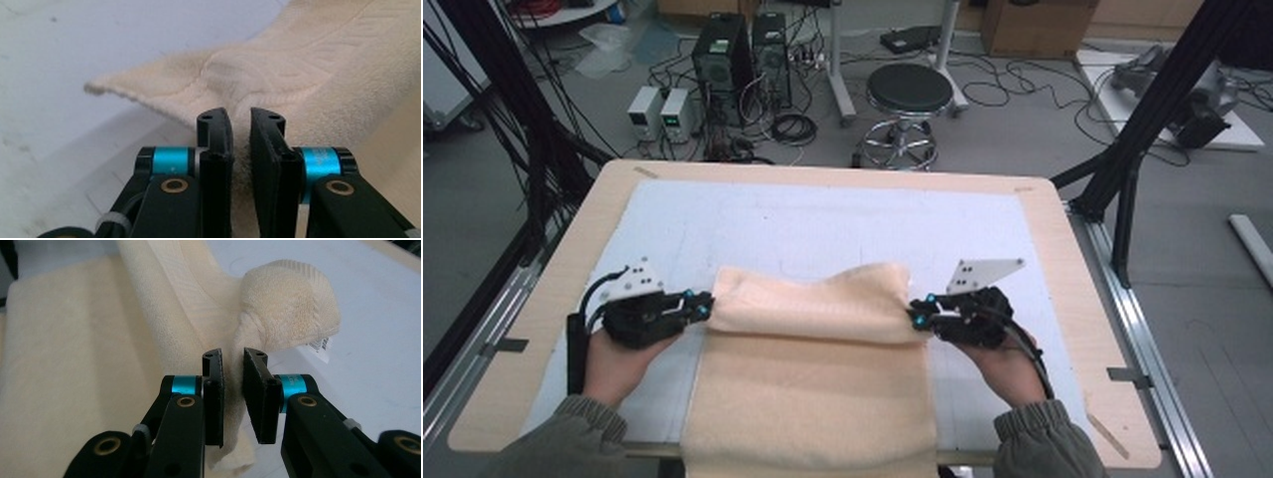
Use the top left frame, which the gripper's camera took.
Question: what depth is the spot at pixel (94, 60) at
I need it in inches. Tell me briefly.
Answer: The depth is 10.0 inches.

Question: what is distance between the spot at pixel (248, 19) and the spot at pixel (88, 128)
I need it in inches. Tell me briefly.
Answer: Estimated: 7.2 inches.

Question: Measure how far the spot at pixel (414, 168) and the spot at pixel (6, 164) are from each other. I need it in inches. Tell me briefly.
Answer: About 10.1 inches, straight-line.

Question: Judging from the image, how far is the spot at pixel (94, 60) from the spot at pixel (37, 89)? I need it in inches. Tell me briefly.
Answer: That's roughly 1.9 inches.

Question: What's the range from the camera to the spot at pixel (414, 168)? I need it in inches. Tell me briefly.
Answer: Around 8.2 inches.

